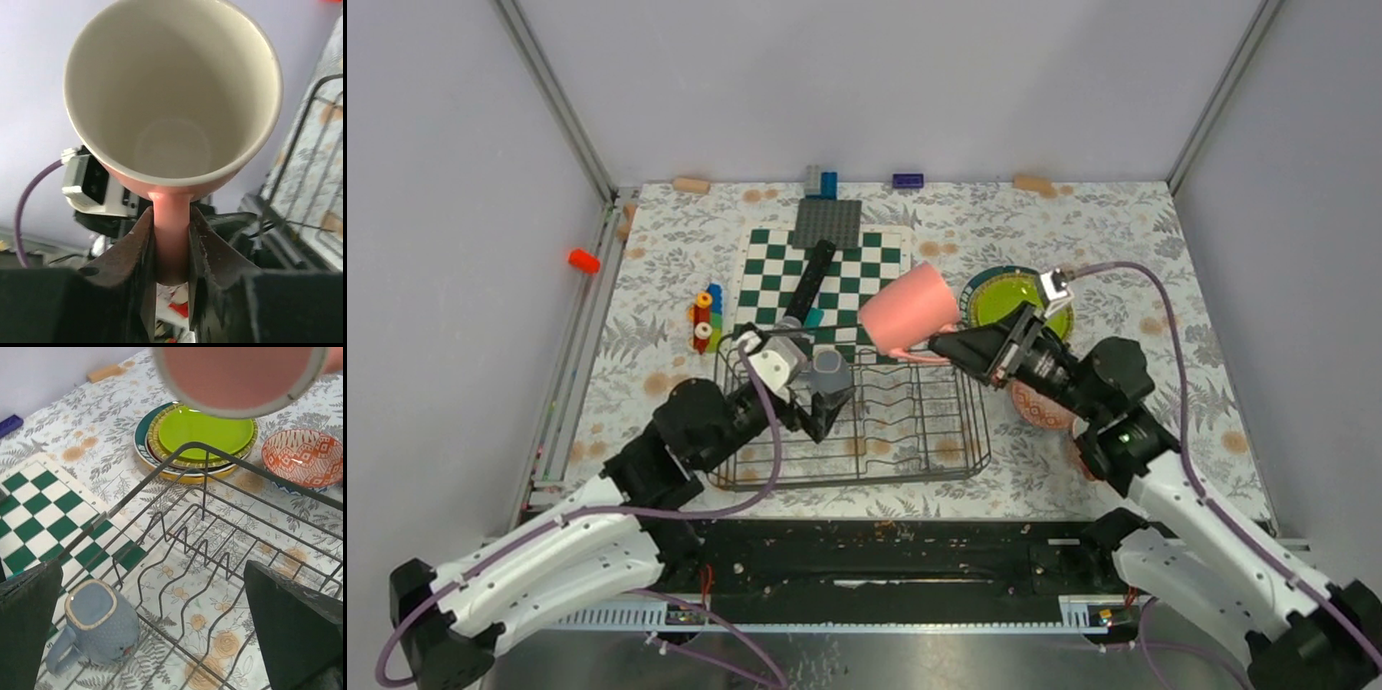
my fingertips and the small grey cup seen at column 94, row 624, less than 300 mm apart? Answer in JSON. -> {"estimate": true}
